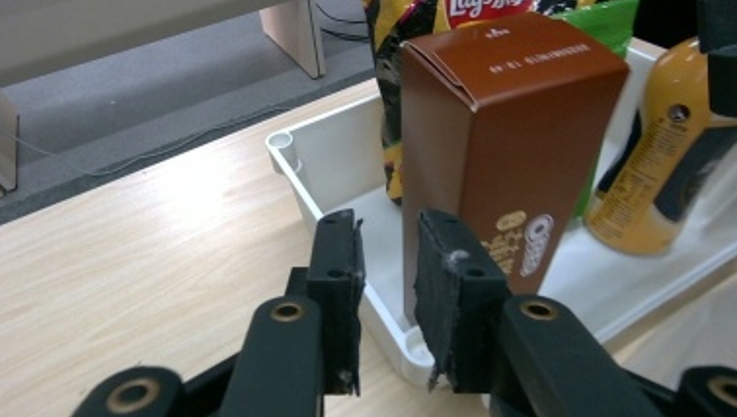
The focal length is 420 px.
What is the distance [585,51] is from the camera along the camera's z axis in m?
0.13

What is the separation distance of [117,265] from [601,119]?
1.120 ft

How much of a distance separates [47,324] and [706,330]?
0.44 metres

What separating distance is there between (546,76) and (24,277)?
393 mm

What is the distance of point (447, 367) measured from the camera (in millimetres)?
82

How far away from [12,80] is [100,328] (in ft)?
4.58

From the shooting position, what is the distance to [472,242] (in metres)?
0.09

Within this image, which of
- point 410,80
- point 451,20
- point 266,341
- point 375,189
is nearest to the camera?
point 266,341

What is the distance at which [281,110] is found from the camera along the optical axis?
164.6 centimetres

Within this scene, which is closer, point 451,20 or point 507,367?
point 507,367

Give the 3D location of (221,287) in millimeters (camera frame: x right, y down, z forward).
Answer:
(-109, 58, 307)

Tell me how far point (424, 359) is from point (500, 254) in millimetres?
55

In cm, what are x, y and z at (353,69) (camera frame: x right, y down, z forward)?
(-6.3, -59.2, 180.5)

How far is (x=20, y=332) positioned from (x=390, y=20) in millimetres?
331

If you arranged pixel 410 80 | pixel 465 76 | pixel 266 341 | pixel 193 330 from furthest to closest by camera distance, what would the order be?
pixel 193 330 > pixel 410 80 > pixel 465 76 > pixel 266 341

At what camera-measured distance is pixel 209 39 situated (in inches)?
82.96

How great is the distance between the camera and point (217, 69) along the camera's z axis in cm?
189.7

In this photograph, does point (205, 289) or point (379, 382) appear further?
point (205, 289)

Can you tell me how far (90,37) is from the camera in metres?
1.28

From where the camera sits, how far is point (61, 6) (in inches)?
47.07

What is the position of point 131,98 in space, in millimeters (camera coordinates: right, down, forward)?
(-1008, -469, 1763)

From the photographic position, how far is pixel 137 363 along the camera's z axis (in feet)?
0.89

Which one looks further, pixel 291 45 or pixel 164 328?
pixel 291 45
